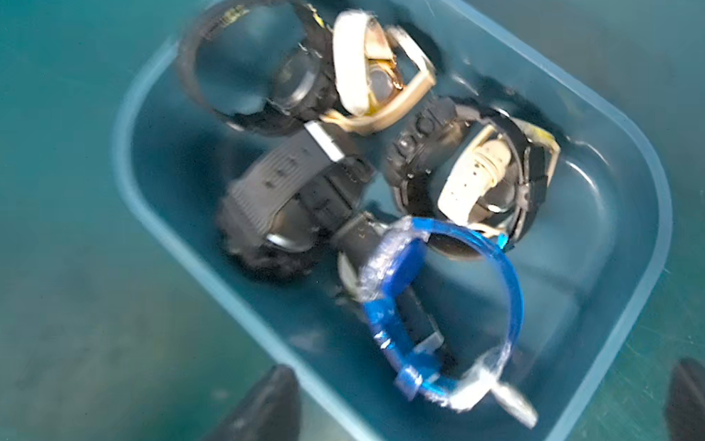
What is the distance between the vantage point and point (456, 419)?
0.244 meters

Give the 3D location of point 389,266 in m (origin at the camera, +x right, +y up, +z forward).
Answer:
(0.019, -0.019, 0.231)

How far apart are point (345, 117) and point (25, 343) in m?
0.220

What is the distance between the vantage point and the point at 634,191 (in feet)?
0.693

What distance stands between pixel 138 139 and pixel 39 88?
0.156 metres

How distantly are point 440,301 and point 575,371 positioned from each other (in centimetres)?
8.6

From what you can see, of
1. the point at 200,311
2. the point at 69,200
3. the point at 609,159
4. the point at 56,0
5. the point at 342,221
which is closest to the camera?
the point at 609,159

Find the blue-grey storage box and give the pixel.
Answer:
(656, 194)

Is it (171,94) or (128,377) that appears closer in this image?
(171,94)

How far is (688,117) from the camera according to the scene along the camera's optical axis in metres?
0.240

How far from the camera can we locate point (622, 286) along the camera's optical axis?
0.200m

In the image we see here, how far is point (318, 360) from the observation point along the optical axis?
0.226 metres

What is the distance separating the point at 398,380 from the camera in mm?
233

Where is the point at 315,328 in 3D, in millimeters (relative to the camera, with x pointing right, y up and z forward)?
(-14, -45, 249)

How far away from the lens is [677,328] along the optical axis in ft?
0.765

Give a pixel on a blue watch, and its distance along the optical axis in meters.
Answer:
(448, 305), 0.270 meters

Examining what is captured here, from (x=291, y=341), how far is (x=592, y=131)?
16.5 centimetres

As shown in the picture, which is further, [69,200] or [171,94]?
[69,200]

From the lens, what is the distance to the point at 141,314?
0.323 m
